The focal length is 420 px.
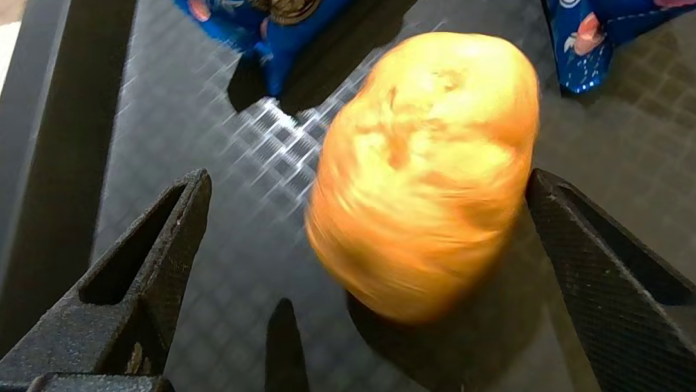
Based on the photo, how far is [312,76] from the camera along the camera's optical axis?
19.1 centimetres

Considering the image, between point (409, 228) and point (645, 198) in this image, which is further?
point (645, 198)

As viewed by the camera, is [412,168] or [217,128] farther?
[217,128]

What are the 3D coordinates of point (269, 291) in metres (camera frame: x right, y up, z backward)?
(-0.031, -0.037, -0.160)

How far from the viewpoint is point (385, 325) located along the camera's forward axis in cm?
15.2

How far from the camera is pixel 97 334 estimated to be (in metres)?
0.068

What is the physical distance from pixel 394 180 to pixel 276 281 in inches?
3.09

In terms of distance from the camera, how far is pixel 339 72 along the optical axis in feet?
0.623

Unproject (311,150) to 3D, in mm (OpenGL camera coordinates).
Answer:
(-16, 19, -178)

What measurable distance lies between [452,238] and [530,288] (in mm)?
63

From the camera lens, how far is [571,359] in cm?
14.1

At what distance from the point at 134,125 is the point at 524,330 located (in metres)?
0.188

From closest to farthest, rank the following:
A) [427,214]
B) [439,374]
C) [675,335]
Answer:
1. [675,335]
2. [427,214]
3. [439,374]

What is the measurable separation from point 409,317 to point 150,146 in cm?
14.3

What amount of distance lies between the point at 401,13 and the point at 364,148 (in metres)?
0.116

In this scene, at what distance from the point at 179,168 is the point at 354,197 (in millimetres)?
110

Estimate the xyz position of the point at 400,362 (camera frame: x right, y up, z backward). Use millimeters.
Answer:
(19, -59, -147)

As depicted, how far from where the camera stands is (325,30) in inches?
7.75

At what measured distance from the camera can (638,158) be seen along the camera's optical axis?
15.8cm

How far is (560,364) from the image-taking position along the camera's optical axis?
0.462 feet

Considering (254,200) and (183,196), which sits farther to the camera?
(254,200)

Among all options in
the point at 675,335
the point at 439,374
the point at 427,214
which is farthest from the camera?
the point at 439,374

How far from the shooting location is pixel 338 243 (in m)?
0.112
